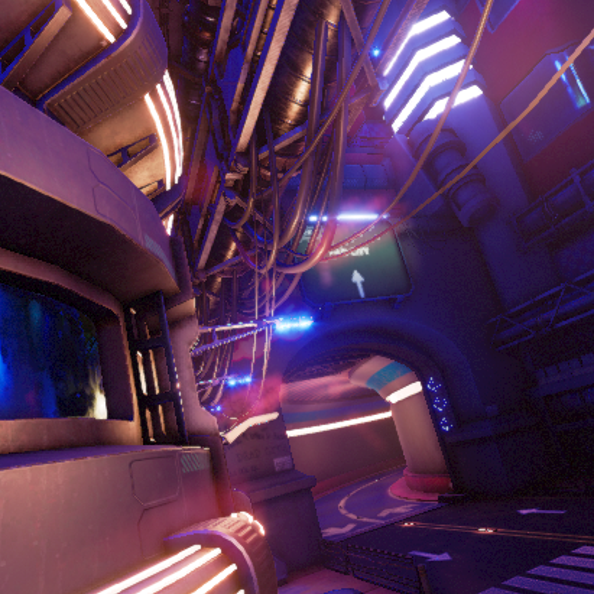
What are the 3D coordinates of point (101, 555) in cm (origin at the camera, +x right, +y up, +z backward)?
(-105, -139, -239)

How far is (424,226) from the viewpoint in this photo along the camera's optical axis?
32576 mm

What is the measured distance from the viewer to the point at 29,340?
334 centimetres

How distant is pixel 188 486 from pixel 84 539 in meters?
1.13

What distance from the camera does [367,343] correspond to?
101 ft

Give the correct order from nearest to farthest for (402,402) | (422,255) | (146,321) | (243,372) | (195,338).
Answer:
1. (146,321)
2. (195,338)
3. (243,372)
4. (422,255)
5. (402,402)

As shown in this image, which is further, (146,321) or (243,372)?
(243,372)

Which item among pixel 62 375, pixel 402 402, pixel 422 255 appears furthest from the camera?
pixel 402 402

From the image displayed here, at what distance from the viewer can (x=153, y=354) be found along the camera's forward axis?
5.17 metres

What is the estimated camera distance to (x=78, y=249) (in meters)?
3.56

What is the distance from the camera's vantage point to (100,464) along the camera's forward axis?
260 cm

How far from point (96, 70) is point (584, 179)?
1223 inches

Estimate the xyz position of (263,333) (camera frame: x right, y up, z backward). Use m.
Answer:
(-1.84, -2.10, -25.74)

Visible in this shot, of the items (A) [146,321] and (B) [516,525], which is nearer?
(A) [146,321]

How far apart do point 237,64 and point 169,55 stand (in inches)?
141

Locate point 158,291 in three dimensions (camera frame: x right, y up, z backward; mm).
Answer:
(-1405, 42, -4706)

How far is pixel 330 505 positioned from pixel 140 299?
44654mm

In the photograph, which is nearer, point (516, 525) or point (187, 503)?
point (187, 503)

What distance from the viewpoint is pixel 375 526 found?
2749 cm

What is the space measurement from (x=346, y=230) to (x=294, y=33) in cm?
2248

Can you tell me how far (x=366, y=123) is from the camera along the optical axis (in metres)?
42.6

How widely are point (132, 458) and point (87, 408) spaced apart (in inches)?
43.3

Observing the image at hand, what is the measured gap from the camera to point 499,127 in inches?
1389
